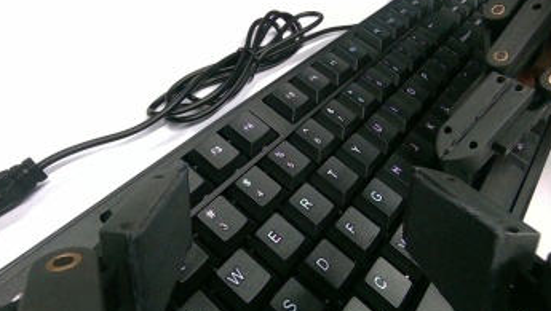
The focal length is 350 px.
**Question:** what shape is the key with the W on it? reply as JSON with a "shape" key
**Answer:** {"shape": "square"}

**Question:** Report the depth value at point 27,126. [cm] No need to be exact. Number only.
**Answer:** 15

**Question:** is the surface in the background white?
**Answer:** yes, it's white

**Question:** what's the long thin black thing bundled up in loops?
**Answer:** a coiled cable

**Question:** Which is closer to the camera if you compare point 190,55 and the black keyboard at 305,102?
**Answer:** black keyboard at 305,102

